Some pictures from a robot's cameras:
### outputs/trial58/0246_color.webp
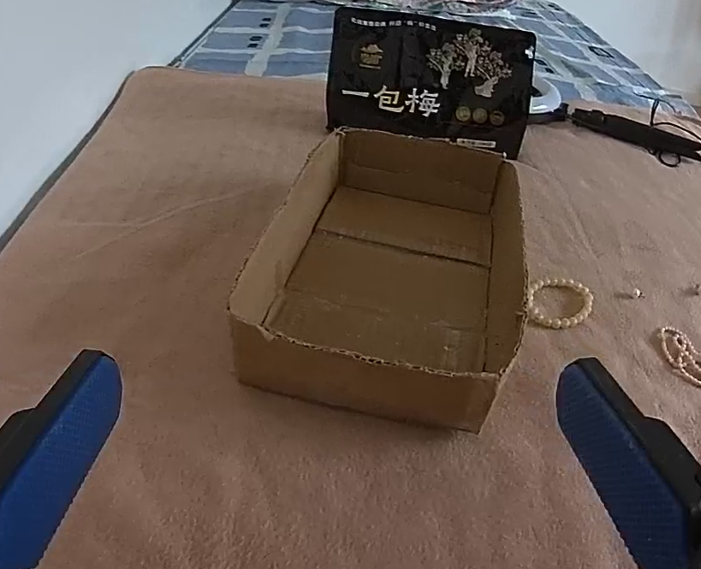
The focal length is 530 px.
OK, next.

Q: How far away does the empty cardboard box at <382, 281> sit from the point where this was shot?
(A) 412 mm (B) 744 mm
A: (A) 412 mm
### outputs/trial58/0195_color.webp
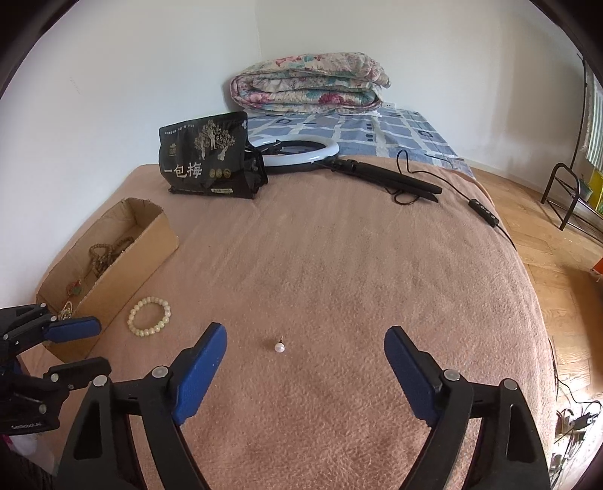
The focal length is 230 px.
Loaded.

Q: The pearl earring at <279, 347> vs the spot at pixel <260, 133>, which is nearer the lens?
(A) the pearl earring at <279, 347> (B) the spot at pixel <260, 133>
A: (A) the pearl earring at <279, 347>
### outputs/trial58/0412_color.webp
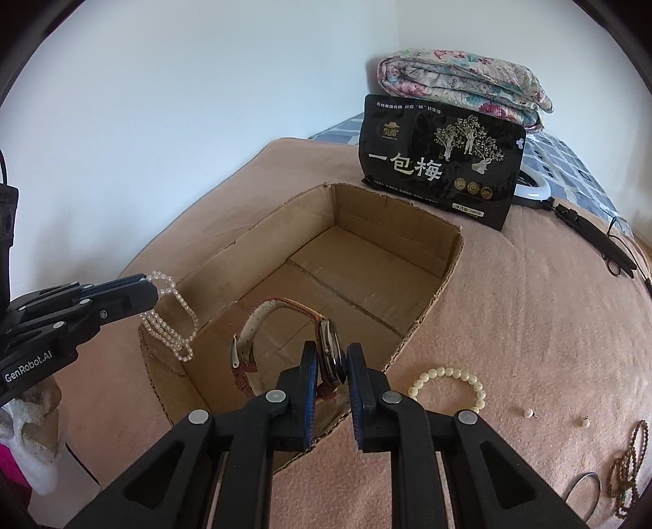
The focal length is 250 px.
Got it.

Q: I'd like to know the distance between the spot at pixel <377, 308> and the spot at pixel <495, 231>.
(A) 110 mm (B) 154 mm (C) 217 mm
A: (C) 217 mm
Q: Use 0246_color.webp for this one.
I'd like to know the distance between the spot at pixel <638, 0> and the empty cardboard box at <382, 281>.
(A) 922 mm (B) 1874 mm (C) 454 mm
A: (B) 1874 mm
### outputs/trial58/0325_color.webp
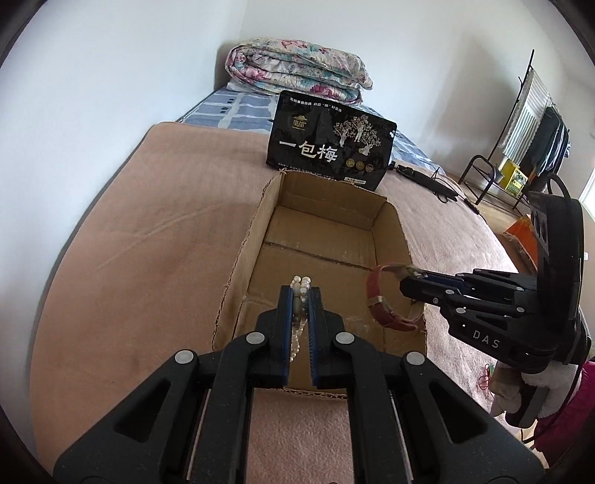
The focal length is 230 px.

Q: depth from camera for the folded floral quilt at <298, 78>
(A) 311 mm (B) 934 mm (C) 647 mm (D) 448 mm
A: (B) 934 mm
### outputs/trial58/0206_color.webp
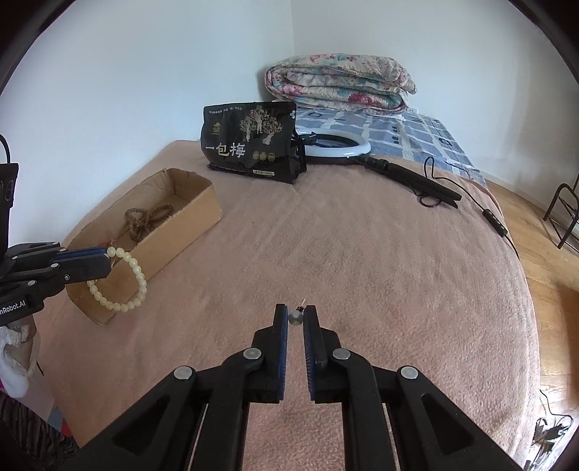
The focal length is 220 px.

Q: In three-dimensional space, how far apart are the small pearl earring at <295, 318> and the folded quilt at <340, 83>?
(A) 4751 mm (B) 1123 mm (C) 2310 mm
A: (B) 1123 mm
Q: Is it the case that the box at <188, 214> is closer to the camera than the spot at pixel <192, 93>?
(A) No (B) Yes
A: (B) Yes
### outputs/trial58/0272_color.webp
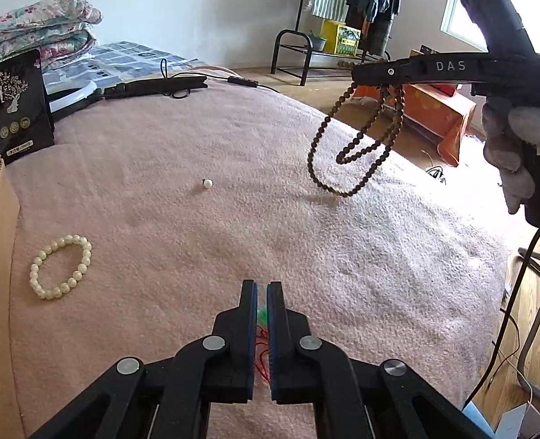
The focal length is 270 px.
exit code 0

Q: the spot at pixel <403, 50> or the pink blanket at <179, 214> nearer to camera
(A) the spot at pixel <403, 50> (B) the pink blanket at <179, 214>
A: (B) the pink blanket at <179, 214>
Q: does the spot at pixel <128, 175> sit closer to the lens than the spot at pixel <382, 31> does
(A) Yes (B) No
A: (A) Yes
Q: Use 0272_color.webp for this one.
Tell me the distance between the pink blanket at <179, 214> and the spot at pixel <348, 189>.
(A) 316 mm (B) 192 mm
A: (B) 192 mm
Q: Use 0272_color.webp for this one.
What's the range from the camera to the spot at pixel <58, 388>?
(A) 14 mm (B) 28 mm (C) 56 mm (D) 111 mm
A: (D) 111 mm
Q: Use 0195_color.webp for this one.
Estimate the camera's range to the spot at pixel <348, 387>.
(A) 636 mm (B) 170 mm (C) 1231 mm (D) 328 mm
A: (B) 170 mm
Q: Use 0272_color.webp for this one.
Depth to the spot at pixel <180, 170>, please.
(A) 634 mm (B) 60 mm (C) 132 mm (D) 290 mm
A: (D) 290 mm
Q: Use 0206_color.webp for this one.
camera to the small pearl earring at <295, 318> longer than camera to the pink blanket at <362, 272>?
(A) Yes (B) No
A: (B) No
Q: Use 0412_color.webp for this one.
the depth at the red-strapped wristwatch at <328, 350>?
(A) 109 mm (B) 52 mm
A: (A) 109 mm
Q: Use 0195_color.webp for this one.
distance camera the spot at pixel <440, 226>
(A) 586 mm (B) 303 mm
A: (B) 303 mm
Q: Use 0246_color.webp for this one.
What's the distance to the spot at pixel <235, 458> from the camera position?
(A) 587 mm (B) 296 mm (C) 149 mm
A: (B) 296 mm
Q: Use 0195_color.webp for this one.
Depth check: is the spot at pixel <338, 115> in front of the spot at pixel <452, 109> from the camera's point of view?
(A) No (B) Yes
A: (B) Yes
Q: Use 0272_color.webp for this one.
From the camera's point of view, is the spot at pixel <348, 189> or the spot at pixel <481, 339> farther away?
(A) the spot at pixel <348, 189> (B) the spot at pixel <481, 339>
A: (A) the spot at pixel <348, 189>
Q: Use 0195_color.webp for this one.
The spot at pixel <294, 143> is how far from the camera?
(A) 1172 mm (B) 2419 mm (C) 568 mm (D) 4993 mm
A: (C) 568 mm
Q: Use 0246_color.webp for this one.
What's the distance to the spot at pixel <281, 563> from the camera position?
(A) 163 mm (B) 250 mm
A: (B) 250 mm
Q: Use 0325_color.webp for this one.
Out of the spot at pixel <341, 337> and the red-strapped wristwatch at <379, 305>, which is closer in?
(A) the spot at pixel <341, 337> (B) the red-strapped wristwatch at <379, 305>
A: (A) the spot at pixel <341, 337>
